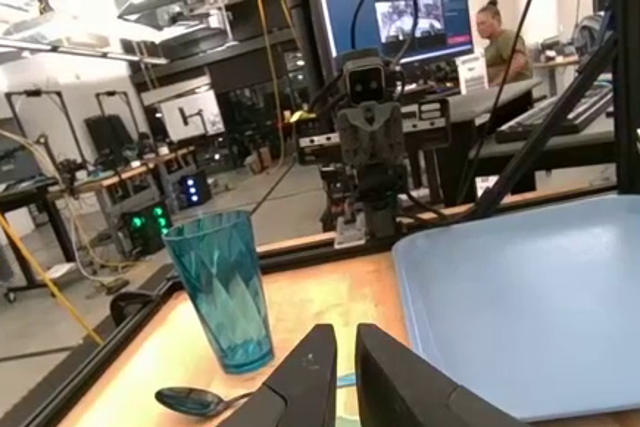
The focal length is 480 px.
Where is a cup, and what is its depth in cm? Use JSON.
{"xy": [209, 243], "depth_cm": 44.4}
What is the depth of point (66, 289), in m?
3.960
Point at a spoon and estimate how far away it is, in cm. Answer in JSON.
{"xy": [193, 402], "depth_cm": 43.5}
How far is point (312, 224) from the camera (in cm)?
381.0
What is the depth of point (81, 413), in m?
0.499
